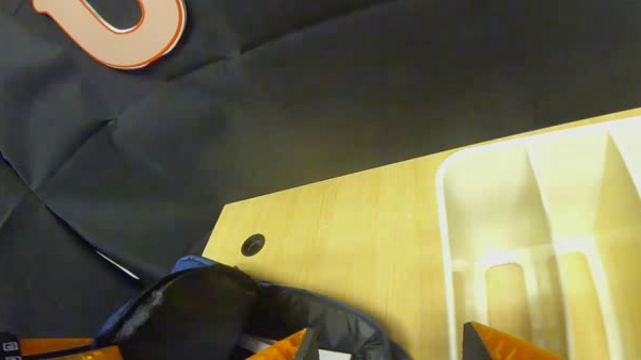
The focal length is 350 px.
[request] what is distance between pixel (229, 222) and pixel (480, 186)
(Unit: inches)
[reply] 21.5 in.
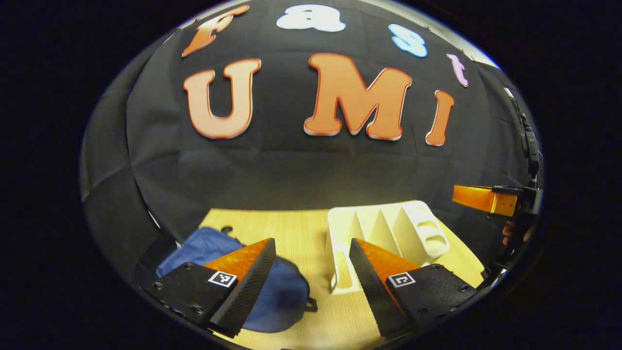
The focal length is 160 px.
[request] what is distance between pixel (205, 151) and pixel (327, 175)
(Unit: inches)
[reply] 19.8 in.
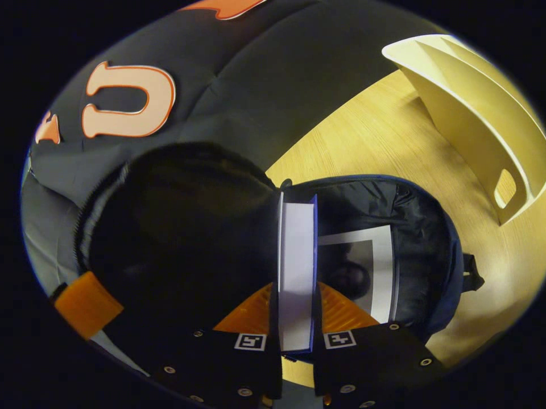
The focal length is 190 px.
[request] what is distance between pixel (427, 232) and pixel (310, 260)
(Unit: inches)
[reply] 6.5 in.
